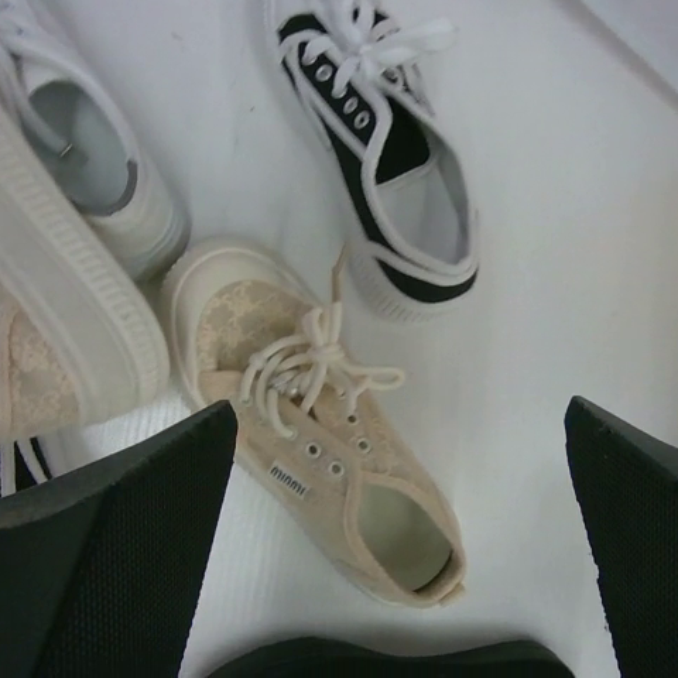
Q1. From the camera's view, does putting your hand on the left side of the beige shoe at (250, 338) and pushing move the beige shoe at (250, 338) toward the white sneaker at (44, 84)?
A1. no

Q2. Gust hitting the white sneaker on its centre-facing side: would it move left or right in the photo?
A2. left

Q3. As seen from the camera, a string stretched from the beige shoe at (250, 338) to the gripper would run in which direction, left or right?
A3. right

